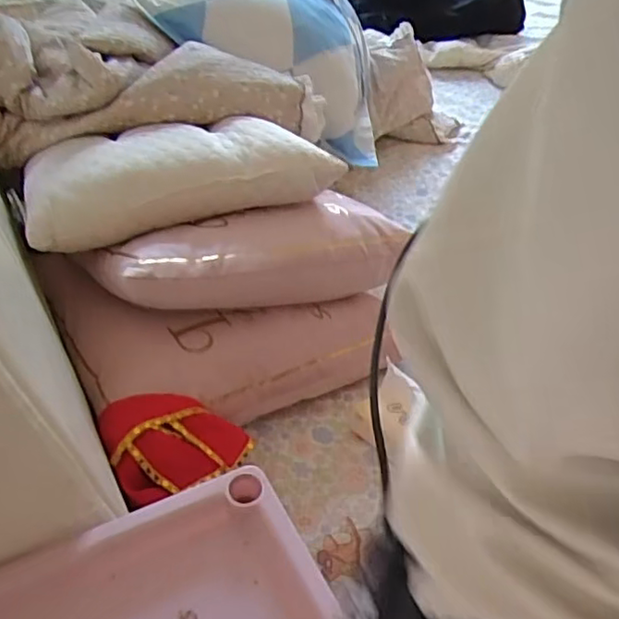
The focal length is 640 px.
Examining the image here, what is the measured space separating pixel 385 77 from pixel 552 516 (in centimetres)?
106.4

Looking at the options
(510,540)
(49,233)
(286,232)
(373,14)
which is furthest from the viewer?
(373,14)

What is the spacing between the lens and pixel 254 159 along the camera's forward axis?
714 mm

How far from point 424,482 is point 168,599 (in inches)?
9.27

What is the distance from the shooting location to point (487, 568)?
0.27m

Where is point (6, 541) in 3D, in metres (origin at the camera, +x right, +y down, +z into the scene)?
(-0.204, 0.156, 0.429)

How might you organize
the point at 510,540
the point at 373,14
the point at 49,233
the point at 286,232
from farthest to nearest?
1. the point at 373,14
2. the point at 286,232
3. the point at 49,233
4. the point at 510,540

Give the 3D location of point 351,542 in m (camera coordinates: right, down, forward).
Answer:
(0.043, 0.240, 0.657)

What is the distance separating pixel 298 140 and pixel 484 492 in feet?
1.88

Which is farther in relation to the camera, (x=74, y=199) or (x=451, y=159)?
(x=451, y=159)

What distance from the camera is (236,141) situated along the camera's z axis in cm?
73.2

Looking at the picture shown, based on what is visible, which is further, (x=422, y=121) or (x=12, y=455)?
(x=422, y=121)

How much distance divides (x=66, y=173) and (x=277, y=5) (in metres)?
0.44

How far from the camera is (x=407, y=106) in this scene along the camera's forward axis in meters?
1.22

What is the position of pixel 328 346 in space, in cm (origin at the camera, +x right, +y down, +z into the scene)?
(2.2, 4.4, 75.3)

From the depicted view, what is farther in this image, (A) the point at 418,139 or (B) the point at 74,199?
(A) the point at 418,139

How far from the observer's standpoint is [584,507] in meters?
0.26

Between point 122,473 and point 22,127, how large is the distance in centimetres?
46.8

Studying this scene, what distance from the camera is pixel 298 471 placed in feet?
2.30

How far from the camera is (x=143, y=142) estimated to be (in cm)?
70.8

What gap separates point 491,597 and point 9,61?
2.603 ft

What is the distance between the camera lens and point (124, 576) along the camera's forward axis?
17.09 inches

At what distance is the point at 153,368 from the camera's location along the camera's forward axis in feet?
2.20
